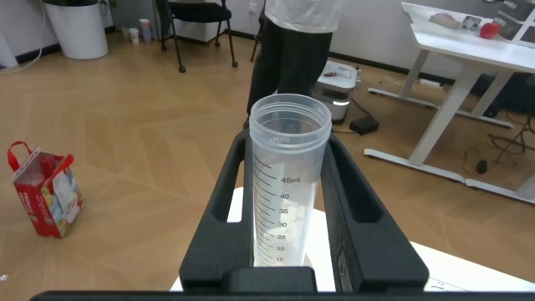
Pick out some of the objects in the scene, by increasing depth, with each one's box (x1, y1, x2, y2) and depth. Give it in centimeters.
- white desk: [171, 187, 535, 292], 34.6 cm
- red gift bag: [8, 141, 84, 238], 89.7 cm
- white desk: [364, 3, 535, 203], 114.3 cm
- red apple: [480, 23, 501, 39], 138.6 cm
- black power adapter: [476, 160, 488, 175], 168.0 cm
- white robot vacuum station: [312, 61, 360, 124], 177.0 cm
- black power adapter: [349, 116, 380, 135], 186.9 cm
- white plant pot: [44, 3, 108, 59], 211.3 cm
- paper cup: [139, 18, 150, 29], 256.1 cm
- paper cup: [129, 28, 139, 44], 260.1 cm
- paper cup: [142, 28, 151, 43], 264.2 cm

